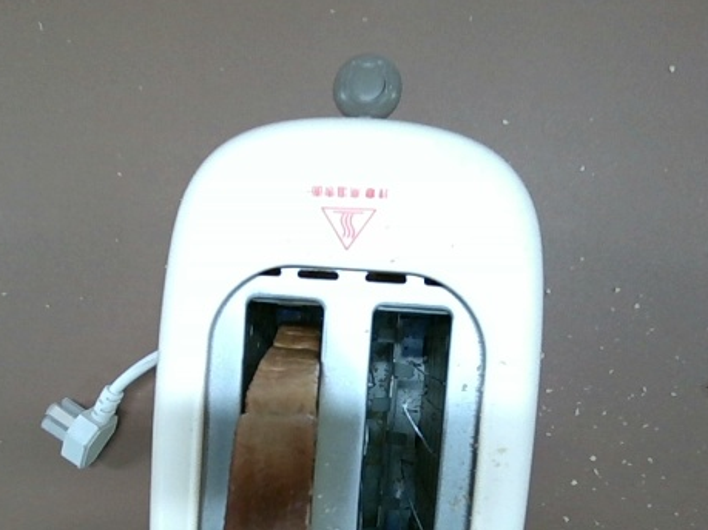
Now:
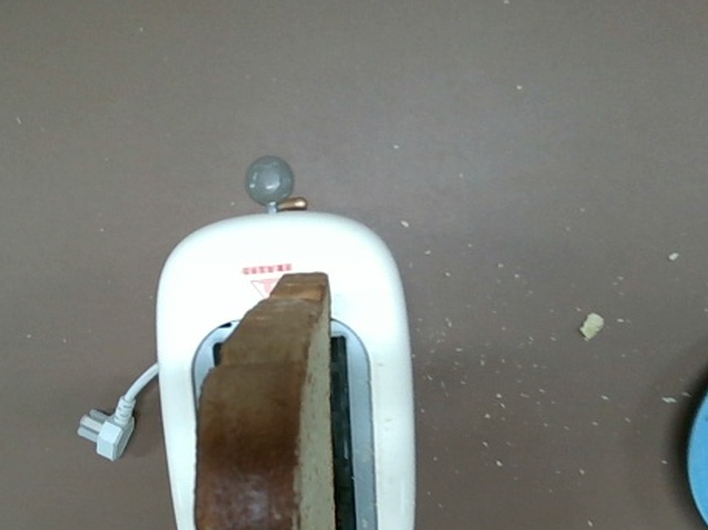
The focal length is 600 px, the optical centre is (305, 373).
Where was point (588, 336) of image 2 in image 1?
out of view
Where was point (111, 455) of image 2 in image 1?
[80, 460]
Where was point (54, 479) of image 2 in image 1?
[2, 483]
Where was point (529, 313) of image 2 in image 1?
[647, 356]
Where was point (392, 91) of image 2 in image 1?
[510, 53]
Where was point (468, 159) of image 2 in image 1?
[594, 149]
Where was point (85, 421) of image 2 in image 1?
[53, 411]
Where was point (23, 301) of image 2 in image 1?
[5, 249]
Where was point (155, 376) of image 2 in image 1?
[153, 365]
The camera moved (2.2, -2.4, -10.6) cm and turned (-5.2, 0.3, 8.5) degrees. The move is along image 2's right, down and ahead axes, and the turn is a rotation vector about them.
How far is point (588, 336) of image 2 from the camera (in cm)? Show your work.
Match in image 1: out of view, so can't triangulate
Depth by eye ~ 44.4 cm
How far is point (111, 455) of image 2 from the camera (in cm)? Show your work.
Match in image 1: (80, 460)
Lens distortion: small
Corrected for the turn = (80, 460) rotated by (5.2, -0.3, -8.5) degrees = (90, 437)
Disparity in x = 90 - 111 = -21 px
Pixels from centre = 90 - 305 = -215 px
Depth = (focal length * move right - pixels from centre * move ahead) / disparity = (600 * 2.2 - (-215) * (-10.6)) / (-21) = (1320 - 2279) / (-21) = -959 / (-21) = 45.7 cm
